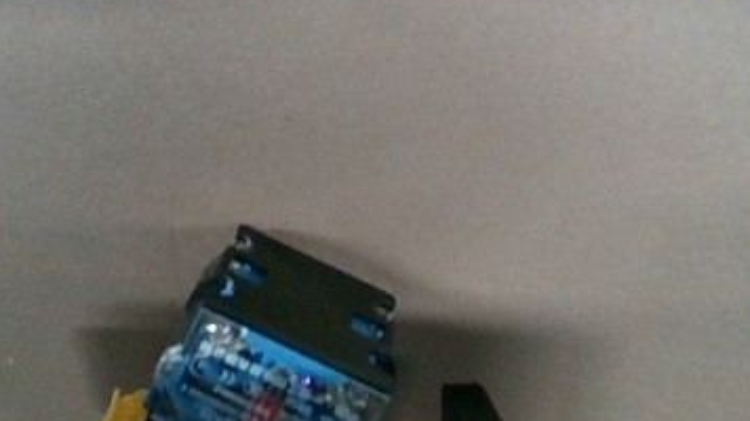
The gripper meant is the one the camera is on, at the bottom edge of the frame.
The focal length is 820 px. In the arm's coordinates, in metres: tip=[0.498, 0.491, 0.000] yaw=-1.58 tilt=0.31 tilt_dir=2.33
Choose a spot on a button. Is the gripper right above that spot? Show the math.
Button: pixel (258, 409)
Going straight down, the gripper lands at: (218, 404)
Error right in the picture ≈ 0.016 m
Error up in the picture ≈ 0.023 m
Picture right, in the arm's axes = (cos(yaw), sin(yaw)) = (cos(-1.58), sin(-1.58)) = (-0.009, -1.000)
Picture up, in the arm's axes = (-sin(yaw), cos(yaw)) = (1.000, -0.009)
Move = error right × picture right + error up × picture up = 0.016 × (-0.009, -1.000) + 0.023 × (1.000, -0.009) = (0.023, -0.016) m
Target = tip + move = (0.498, 0.491) + (0.023, -0.016) = (0.521, 0.475) m
Distance to move = √(0.023² + (-0.016)²) = 0.028 m
Lined up (within 0.02 m)? 0.028 ≥ 0.02, so no
